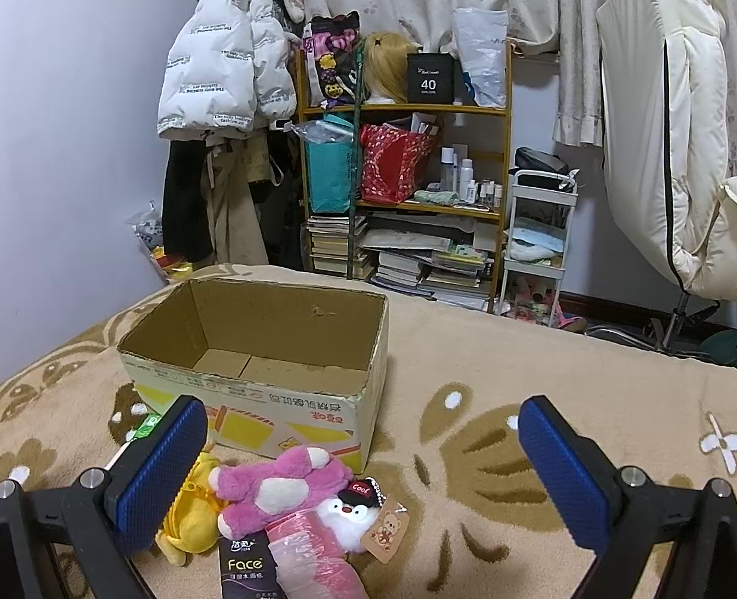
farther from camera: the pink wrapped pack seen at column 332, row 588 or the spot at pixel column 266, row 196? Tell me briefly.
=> That's the spot at pixel column 266, row 196.
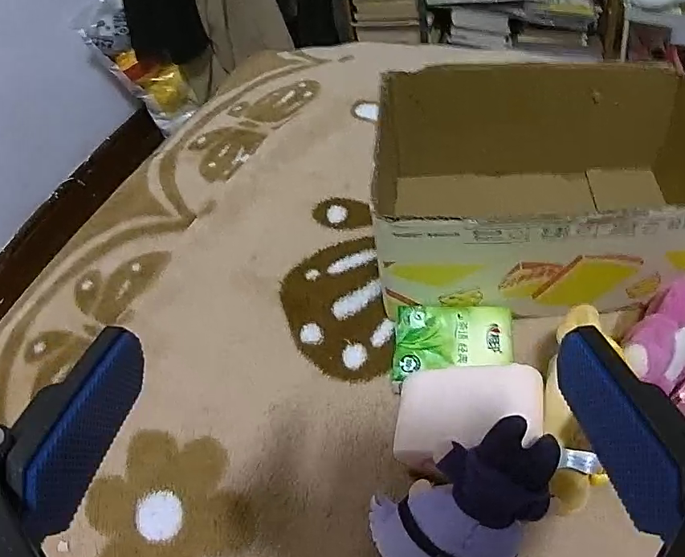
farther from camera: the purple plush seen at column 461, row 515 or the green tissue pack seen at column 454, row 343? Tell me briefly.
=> That's the green tissue pack.
